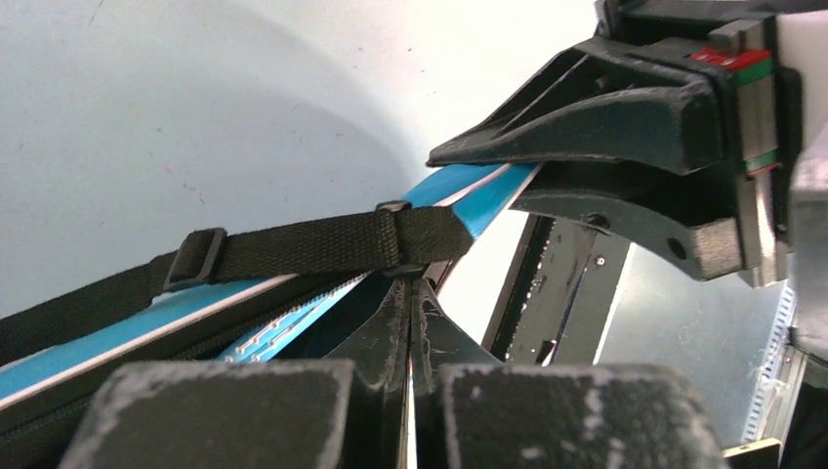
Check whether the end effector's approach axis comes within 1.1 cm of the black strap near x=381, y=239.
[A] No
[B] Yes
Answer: [A]
